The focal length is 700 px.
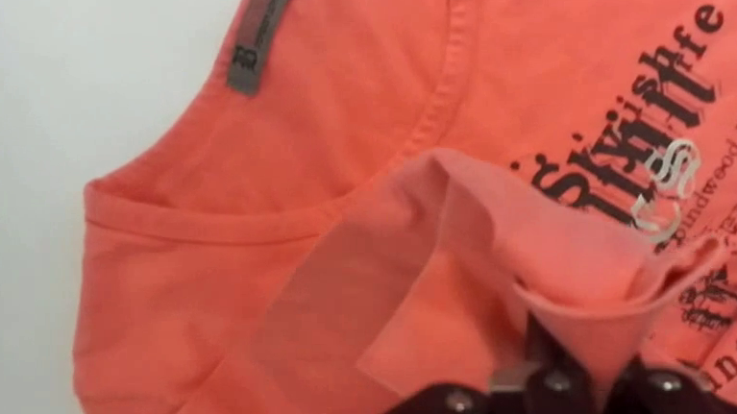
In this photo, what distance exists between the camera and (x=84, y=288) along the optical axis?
31.3cm

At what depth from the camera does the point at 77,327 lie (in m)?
0.316

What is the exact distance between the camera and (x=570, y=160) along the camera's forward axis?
31.8cm

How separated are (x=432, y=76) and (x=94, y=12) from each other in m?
0.141

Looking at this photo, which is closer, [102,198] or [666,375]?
[666,375]

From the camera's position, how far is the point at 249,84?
306mm

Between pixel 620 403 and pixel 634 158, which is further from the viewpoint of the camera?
pixel 634 158

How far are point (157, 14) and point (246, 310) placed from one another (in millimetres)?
129

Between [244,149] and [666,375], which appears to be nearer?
[666,375]

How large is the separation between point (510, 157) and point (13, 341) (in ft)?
0.765

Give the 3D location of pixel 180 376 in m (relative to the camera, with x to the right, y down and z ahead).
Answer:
(-0.082, 0.074, 0.312)

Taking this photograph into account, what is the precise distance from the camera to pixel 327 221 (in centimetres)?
31.3

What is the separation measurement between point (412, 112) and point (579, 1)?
0.089 meters

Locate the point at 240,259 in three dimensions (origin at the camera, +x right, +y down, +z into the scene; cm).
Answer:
(-5.5, 2.3, 31.2)

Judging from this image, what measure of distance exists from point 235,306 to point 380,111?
10.7cm

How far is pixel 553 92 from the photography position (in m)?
0.315

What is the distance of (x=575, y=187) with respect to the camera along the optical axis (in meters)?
0.318

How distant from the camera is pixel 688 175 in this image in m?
0.320

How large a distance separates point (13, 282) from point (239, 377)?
0.104m

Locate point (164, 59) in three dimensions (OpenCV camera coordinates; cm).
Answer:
(-8.4, -6.1, 31.0)

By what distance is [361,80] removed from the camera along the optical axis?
310 millimetres
